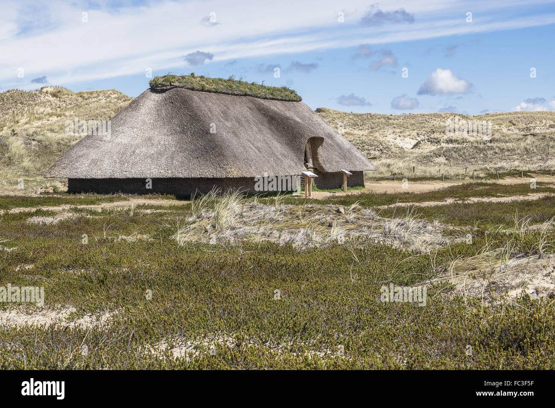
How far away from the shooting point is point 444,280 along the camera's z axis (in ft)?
22.4

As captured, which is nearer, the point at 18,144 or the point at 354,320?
the point at 354,320

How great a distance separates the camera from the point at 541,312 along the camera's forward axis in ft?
16.3

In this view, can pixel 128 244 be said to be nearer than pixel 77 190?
Yes

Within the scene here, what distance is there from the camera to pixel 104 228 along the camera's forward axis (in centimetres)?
1228

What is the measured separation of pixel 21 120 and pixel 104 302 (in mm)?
54743

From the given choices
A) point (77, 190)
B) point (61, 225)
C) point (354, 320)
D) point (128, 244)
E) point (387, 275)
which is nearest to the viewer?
point (354, 320)

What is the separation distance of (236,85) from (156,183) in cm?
968

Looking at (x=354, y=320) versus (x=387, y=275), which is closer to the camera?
(x=354, y=320)

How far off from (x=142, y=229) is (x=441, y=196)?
15198mm

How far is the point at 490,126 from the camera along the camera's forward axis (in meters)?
79.9

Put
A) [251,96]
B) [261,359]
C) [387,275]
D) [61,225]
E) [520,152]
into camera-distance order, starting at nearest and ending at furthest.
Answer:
[261,359] → [387,275] → [61,225] → [251,96] → [520,152]

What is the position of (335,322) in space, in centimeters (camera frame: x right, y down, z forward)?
(65, 133, 519)

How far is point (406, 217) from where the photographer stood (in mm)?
11695

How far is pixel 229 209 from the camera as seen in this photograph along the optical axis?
40.6ft

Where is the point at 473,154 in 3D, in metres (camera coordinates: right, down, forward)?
(26.13, -6.62, 61.91)

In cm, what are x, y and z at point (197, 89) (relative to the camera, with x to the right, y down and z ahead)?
(-455, -652, 2644)

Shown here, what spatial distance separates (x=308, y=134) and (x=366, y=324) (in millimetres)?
22700

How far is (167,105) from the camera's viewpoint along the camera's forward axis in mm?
24984

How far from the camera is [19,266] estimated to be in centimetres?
837

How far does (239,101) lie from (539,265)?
76.6 feet

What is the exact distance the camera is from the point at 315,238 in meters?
10.3
